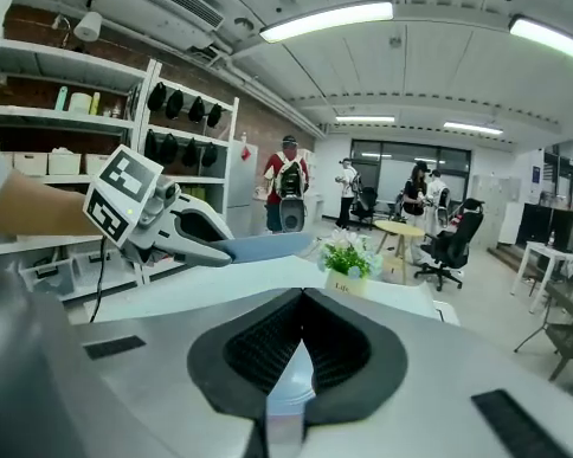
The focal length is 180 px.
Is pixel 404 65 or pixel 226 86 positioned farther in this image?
pixel 226 86

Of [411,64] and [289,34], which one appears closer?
[289,34]

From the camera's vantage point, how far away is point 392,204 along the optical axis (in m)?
4.434

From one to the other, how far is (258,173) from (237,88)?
1.625 meters

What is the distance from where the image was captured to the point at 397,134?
3846mm

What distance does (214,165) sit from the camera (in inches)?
82.45

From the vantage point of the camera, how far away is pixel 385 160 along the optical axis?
428.9 centimetres

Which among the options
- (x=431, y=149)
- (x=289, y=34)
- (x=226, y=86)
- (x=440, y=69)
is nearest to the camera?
(x=289, y=34)

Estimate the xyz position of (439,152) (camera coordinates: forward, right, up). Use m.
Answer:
(3.456, 4.008, 1.891)

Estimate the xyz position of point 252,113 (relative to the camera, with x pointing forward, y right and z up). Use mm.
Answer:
(2878, -662, 2109)

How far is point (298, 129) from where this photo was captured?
4.315m

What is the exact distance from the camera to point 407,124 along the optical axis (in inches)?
135.27

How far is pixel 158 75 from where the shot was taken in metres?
1.012

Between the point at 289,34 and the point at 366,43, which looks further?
the point at 366,43

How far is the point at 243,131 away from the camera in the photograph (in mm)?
2837

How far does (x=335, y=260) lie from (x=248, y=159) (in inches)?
85.76

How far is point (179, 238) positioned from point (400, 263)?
243.8 cm

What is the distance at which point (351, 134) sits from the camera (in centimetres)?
447.8

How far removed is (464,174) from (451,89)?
2.765m

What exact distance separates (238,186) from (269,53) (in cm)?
198.2

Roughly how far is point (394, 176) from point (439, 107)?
8.013 feet

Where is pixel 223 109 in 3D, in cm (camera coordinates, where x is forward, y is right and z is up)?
(172.0, -74.9, 132.4)

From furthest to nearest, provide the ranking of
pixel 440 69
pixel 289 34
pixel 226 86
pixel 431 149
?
1. pixel 431 149
2. pixel 226 86
3. pixel 440 69
4. pixel 289 34
